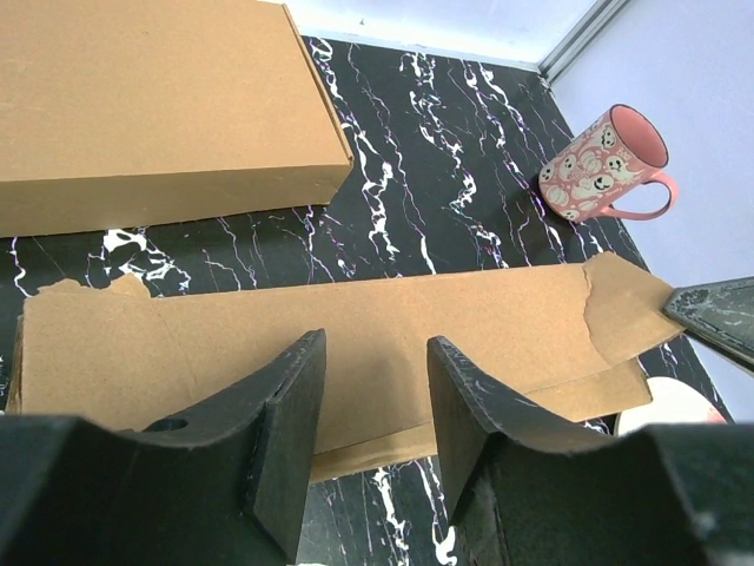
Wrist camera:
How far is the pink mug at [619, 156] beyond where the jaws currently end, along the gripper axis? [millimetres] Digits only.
338
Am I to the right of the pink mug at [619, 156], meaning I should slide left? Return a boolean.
false
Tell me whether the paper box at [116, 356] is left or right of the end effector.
left
